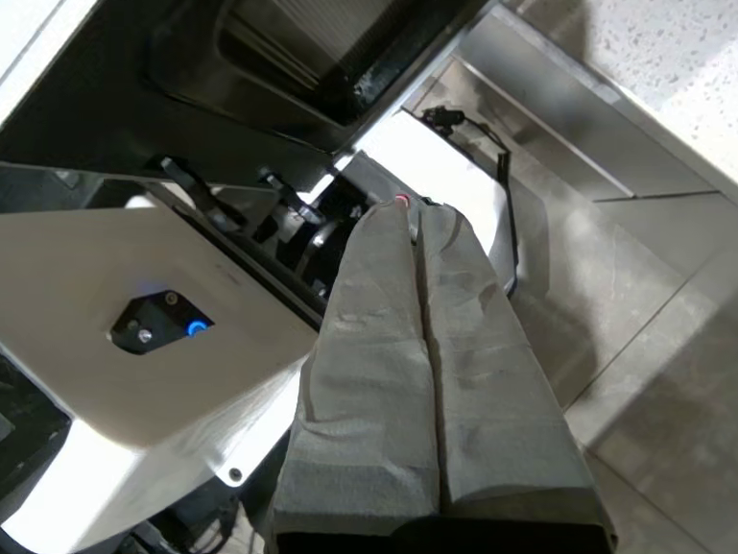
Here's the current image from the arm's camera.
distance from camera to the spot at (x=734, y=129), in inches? From the viewpoint of this photo, the spot at (x=734, y=129) is 13.6in away.
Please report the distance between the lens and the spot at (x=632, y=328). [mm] Seen from the camera, the spot at (x=632, y=328) lies at a depth of 1074mm.
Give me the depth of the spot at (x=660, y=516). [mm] The distance from the camera to the spot at (x=660, y=516) is 1129mm.
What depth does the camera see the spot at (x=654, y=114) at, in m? The spot at (x=654, y=114) is at a depth of 0.354m.
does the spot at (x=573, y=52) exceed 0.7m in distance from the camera no
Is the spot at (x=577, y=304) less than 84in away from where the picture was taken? yes
